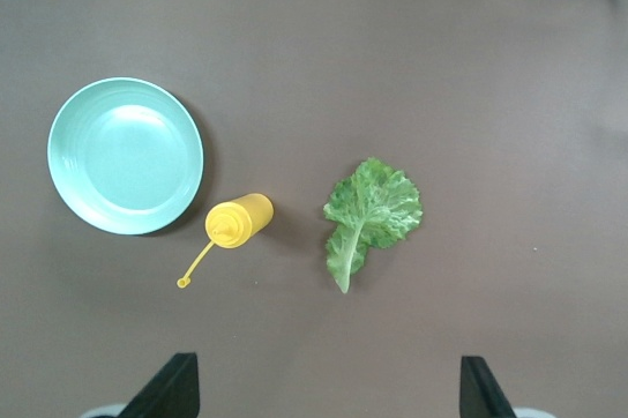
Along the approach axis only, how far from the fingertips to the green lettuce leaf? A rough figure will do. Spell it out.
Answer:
four hundred eighteen millimetres
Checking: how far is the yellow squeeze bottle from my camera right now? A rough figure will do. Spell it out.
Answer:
four hundred fifty millimetres
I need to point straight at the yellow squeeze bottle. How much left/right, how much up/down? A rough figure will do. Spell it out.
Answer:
one hundred fourteen millimetres to the left, ten millimetres up
